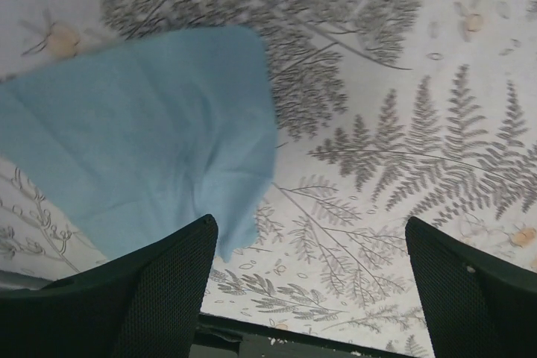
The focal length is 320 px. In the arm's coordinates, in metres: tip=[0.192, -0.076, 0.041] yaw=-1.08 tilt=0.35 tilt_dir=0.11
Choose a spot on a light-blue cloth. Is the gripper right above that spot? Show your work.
Light-blue cloth: at (138, 123)
Where the gripper would land: (303, 179)
Gap right in the picture: about -0.079 m
Gap up in the picture: about 0.039 m
Picture right, in the arm's axes = (cos(yaw), sin(yaw)) = (cos(-1.08), sin(-1.08)) = (0.471, -0.882)
Picture up, in the arm's axes = (-sin(yaw), cos(yaw)) = (0.882, 0.471)
Move = gap right * picture right + gap up * picture up = -0.079 * (0.471, -0.882) + 0.039 * (0.882, 0.471) = (-0.003, 0.088) m
New position = tip + move = (0.192, -0.076) + (-0.003, 0.088) = (0.189, 0.012) m
Length of the move = sqrt((-0.003)^2 + 0.088^2) = 0.088 m
Lined up (within 0.02 m)? 0.088 >= 0.02, so no
